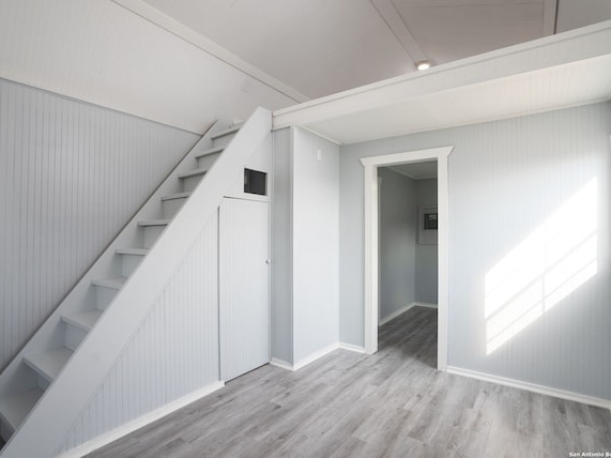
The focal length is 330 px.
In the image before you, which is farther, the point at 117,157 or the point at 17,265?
the point at 117,157

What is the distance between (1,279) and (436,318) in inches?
195

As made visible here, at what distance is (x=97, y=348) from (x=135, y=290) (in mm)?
374

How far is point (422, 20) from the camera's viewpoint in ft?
11.7

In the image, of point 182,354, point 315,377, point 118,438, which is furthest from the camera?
point 315,377

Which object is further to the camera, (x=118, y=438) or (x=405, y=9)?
(x=405, y=9)

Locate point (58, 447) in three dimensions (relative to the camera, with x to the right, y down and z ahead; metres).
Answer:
(-1.35, 1.20, 1.86)

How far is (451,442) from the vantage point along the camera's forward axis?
205cm

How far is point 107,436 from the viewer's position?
2.09 m

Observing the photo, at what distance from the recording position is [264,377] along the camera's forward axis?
3.00 m

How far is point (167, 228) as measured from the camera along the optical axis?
92.7 inches

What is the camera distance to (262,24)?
3.27m

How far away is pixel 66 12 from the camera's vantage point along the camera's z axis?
7.94 feet

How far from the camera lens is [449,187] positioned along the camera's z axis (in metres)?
3.10

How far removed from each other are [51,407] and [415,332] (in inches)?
149

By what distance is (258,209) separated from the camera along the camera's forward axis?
319 centimetres

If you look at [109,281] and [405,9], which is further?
[405,9]

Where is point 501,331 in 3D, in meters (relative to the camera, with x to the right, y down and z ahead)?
(1.72, 0.90, 2.82)

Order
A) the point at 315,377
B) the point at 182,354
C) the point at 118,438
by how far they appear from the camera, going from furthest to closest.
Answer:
the point at 315,377, the point at 182,354, the point at 118,438

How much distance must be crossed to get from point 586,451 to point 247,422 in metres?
2.13

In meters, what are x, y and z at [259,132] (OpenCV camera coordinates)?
(-0.43, -0.91, 3.14)

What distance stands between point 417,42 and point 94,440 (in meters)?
4.84

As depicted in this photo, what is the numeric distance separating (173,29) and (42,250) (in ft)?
7.00
